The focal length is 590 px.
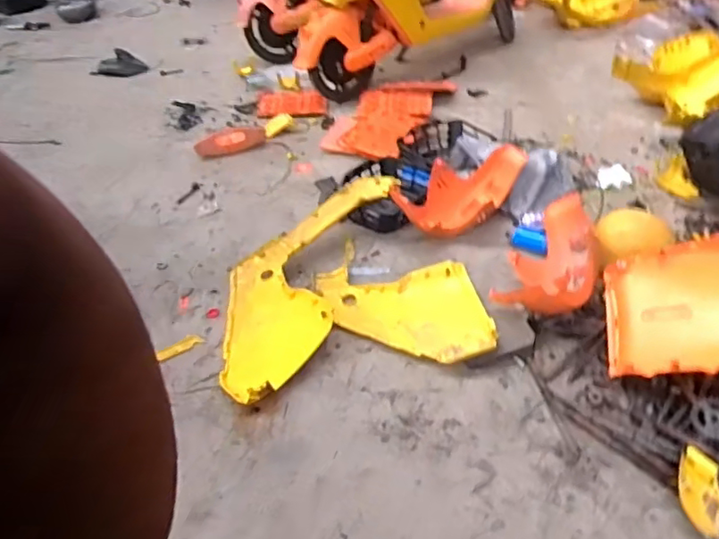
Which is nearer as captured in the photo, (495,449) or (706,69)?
(495,449)

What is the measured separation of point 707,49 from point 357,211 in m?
1.556

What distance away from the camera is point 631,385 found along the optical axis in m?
1.381

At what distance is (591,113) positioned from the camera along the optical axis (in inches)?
97.65

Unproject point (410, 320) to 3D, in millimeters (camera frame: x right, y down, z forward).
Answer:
(131, 133, 1535)

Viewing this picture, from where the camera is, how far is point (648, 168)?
2.107 meters

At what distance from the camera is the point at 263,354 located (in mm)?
1459

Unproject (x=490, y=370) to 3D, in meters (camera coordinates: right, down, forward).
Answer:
(0.314, 0.243, 1.422)

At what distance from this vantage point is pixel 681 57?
2.271m

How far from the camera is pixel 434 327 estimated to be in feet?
4.929

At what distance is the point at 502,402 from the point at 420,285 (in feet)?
1.310

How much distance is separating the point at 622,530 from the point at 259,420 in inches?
30.44

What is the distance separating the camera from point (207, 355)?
155.1 cm

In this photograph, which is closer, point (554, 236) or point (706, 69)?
point (554, 236)

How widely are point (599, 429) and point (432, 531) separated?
16.92 inches

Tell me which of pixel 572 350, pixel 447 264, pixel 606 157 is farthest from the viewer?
pixel 606 157

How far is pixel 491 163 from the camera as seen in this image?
1.923m

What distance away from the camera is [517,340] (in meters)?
1.437

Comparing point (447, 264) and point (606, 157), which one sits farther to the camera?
point (606, 157)

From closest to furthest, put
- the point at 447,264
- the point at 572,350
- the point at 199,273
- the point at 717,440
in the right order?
the point at 717,440 < the point at 572,350 < the point at 447,264 < the point at 199,273

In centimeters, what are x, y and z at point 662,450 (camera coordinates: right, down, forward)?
(60.8, 36.3, 119.1)

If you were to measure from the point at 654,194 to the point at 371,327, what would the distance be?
1.160 m

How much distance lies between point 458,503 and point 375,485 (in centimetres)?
16.9
